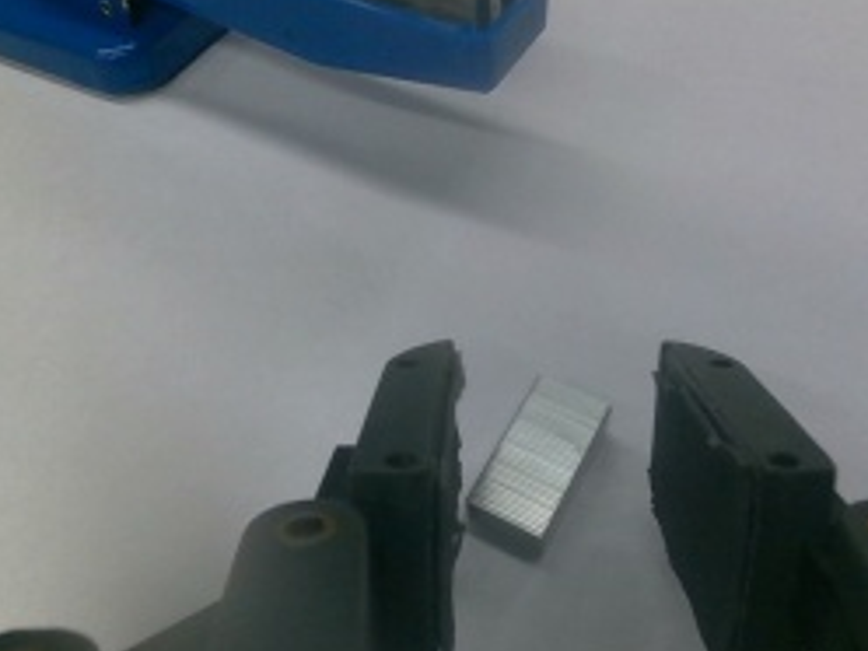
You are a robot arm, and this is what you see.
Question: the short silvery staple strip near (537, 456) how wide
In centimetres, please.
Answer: 1.2 cm

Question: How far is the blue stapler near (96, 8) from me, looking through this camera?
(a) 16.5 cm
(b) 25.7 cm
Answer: a

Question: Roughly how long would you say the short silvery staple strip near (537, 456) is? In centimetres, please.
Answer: 2.6 cm

